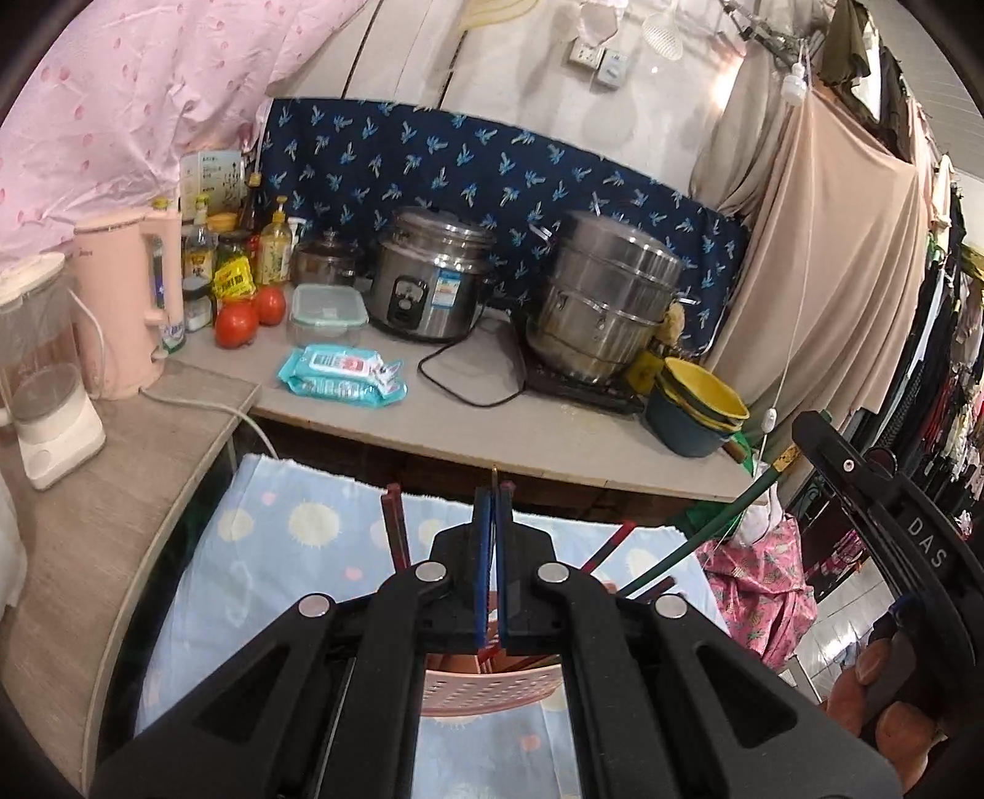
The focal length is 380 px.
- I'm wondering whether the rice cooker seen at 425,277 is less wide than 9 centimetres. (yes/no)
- no
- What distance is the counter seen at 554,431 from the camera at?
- 66.8 centimetres
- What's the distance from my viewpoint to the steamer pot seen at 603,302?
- 66.2 centimetres
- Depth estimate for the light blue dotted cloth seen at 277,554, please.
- 32.3 centimetres
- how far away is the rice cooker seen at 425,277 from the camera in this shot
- 69.4 centimetres
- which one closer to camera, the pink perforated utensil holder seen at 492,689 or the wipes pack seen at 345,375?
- the pink perforated utensil holder
